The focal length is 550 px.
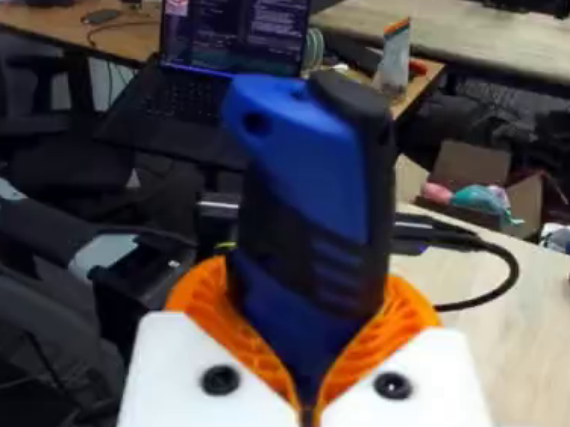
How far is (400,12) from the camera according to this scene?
87.76 inches

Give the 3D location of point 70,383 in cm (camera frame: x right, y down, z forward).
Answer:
(-60.4, 48.2, 156.2)

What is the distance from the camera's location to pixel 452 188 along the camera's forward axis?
1113mm

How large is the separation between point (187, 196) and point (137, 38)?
861 mm

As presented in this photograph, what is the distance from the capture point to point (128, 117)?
1047mm

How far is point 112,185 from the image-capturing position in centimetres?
156.9

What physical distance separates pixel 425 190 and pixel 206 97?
44.9 cm

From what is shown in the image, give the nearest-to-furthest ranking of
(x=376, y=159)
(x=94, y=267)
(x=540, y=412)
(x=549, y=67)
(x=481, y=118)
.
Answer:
(x=376, y=159) < (x=94, y=267) < (x=540, y=412) < (x=549, y=67) < (x=481, y=118)

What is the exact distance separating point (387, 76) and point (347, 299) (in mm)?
1373

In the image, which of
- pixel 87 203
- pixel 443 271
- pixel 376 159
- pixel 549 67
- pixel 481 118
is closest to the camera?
pixel 376 159

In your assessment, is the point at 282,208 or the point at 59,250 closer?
the point at 282,208

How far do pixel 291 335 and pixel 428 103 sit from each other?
2.616 meters

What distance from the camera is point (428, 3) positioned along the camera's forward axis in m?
2.388

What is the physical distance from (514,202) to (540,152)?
5.180 ft

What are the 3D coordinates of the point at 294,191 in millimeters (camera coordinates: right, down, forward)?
(3, -6, 152)

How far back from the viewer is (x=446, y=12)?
2.283 metres

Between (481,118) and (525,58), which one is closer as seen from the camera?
(525,58)

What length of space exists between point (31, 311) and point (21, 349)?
1.341 m

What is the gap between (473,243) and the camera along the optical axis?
30.4 centimetres

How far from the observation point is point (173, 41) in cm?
112.1

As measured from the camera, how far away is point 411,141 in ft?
7.948

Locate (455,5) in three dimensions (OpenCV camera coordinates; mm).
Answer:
(742, -908, 2425)

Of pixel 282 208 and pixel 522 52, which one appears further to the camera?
pixel 522 52
